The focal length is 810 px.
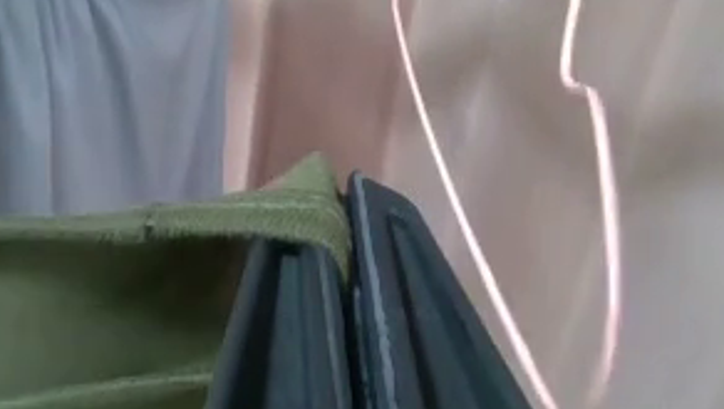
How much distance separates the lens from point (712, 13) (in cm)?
49.7

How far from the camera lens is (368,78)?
597 millimetres

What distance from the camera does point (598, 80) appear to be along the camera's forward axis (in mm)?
533

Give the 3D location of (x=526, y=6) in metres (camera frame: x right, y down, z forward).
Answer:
(0.105, -0.127, 0.532)

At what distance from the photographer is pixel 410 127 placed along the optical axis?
1.956 ft

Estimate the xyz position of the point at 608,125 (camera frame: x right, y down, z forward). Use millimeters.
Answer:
(160, -51, 542)

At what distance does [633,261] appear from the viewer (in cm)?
56.8

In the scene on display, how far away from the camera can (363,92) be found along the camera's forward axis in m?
0.60

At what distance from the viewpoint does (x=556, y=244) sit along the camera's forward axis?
0.58 metres

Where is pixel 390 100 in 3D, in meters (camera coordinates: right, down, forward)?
(0.020, -0.075, 0.593)

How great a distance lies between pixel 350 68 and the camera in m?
0.59

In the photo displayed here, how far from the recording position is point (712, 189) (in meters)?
0.53
